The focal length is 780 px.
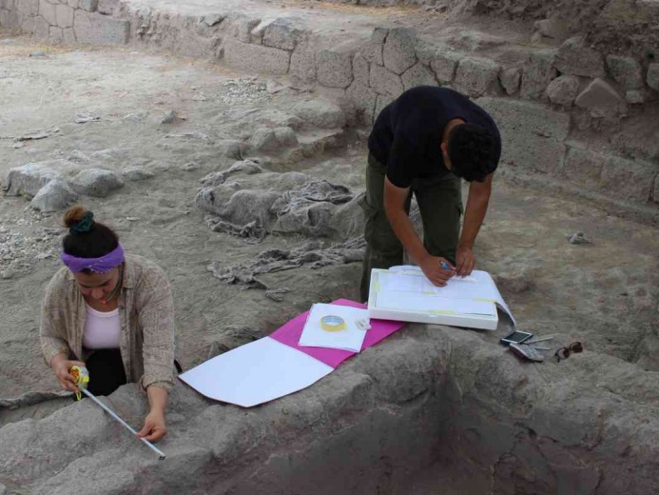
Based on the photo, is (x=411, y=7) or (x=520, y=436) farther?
(x=411, y=7)

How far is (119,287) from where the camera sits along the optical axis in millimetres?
2726

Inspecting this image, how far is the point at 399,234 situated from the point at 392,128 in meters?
0.47

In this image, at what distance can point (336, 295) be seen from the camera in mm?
4422

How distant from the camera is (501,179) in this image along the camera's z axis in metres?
6.30

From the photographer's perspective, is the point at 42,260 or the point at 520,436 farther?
the point at 42,260

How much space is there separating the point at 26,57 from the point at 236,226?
612 cm

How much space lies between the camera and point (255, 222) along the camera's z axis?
531 cm

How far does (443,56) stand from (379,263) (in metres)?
3.13

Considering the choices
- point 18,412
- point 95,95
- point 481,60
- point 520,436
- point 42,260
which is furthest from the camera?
point 95,95

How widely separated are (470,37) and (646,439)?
4.73 meters

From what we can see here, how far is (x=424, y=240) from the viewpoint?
3927mm

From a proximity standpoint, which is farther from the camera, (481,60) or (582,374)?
(481,60)

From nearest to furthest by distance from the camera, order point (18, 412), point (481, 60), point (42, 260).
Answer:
point (18, 412)
point (42, 260)
point (481, 60)

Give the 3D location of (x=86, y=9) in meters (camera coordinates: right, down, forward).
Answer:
(-3.25, -3.18, 10.33)

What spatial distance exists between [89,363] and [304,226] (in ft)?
7.95

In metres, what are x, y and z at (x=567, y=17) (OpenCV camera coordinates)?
(1.87, -1.81, 6.12)

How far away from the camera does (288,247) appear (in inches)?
200

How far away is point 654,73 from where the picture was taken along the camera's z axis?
17.9 feet

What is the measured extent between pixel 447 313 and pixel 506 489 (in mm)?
718

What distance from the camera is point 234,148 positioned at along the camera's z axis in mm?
6600

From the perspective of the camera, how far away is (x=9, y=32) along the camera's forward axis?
11336 millimetres

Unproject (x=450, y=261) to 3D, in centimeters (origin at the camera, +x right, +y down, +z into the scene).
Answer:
(61, 7, 389)
